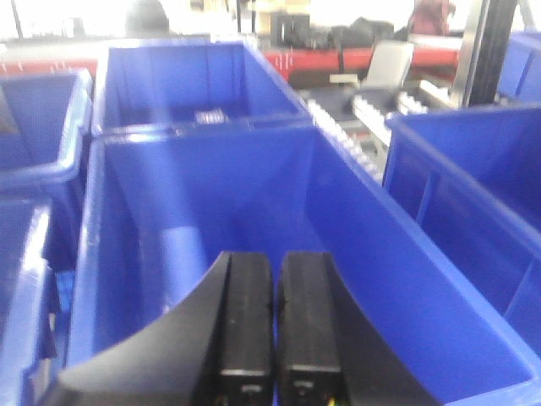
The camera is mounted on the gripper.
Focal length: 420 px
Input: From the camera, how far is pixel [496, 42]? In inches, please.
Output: Pixel [496, 42] is at a depth of 40.6 inches.
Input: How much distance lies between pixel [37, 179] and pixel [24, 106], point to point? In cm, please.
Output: The straight-line distance between pixel [37, 179] and pixel [24, 106] is 31.8 centimetres.
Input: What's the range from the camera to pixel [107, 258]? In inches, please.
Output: The range from the camera to pixel [107, 258] is 17.6 inches.
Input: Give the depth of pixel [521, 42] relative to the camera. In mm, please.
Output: Measured from the camera, pixel [521, 42] is 1104 millimetres away.
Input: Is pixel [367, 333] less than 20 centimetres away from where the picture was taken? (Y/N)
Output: Y
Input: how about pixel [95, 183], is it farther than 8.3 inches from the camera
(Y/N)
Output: Y
